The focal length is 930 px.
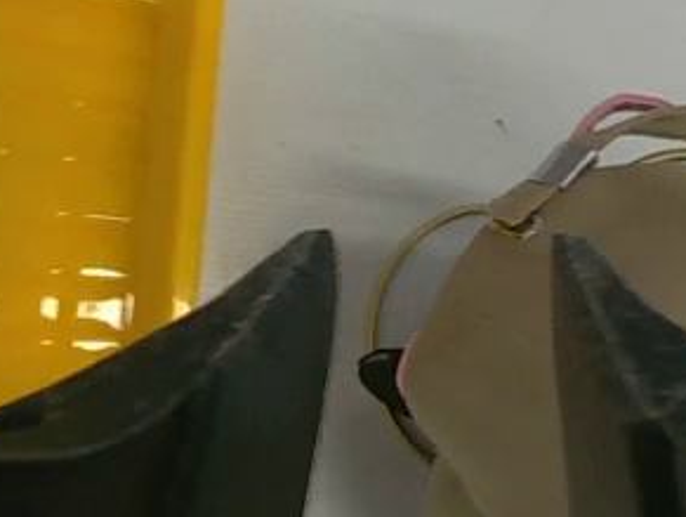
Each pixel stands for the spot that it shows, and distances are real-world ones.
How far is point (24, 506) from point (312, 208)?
41.6cm

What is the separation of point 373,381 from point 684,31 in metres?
0.313

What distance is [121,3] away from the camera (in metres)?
0.442

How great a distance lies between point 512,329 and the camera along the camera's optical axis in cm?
29.0

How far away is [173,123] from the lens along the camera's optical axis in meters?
0.405

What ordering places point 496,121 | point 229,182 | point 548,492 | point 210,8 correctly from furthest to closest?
point 496,121
point 229,182
point 210,8
point 548,492

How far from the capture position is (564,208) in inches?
11.58

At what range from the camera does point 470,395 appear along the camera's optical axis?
30.1 cm

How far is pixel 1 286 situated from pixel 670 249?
282mm

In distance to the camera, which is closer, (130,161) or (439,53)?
(130,161)

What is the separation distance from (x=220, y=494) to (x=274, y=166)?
382 mm

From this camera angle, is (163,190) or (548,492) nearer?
(548,492)

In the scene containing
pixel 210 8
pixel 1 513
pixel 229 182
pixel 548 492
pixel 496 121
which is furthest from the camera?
pixel 496 121

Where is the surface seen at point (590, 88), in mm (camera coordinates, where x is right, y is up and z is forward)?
(147, 100, 530)

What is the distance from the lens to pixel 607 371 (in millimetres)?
88

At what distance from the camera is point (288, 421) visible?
0.115m

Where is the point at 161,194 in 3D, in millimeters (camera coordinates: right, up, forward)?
(-76, 28, 406)

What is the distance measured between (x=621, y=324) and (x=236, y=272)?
1.186 ft

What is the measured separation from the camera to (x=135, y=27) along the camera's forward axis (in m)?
0.443

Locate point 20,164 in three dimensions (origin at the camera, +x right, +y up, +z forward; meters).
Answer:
(-0.139, 0.042, 0.422)

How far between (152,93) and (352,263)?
0.415ft

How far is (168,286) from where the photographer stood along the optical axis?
386 millimetres
